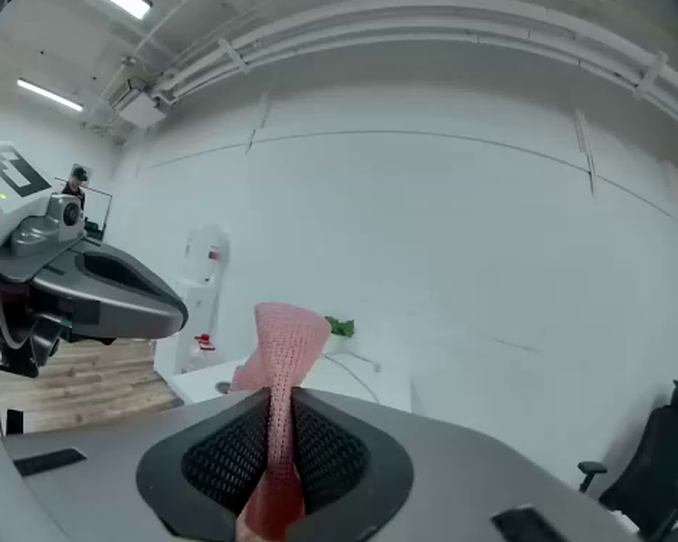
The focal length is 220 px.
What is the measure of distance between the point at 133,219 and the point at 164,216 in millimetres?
918

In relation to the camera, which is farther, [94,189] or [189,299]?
[94,189]

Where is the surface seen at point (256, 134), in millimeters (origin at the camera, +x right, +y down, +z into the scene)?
(-647, -1185, 1622)

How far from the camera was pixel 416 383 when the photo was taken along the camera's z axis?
1090 mm

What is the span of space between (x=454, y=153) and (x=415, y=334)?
1063mm

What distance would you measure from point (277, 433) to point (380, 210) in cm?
128.7

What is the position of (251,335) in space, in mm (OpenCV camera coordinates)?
(-598, 453, 1391)

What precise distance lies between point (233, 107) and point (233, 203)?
1.172 meters

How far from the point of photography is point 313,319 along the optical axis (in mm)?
125

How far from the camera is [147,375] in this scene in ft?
3.949

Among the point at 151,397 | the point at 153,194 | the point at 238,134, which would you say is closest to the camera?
the point at 151,397

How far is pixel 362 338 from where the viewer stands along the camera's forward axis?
120.0cm

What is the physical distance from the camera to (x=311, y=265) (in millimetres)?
1337

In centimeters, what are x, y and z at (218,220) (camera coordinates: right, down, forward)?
(-98.4, -43.6, 161.5)

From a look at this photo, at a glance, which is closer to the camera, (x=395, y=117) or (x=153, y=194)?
(x=395, y=117)

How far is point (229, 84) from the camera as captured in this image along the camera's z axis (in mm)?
1884

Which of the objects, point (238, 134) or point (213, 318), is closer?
point (213, 318)

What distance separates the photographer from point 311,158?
4.732 feet

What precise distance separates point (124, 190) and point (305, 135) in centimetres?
321.2

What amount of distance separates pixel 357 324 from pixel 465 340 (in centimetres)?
57.5

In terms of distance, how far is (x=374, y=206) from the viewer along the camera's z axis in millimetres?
1283

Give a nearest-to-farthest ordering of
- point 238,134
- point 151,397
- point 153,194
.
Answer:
point 151,397 → point 238,134 → point 153,194

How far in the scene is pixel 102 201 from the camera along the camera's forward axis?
2391mm
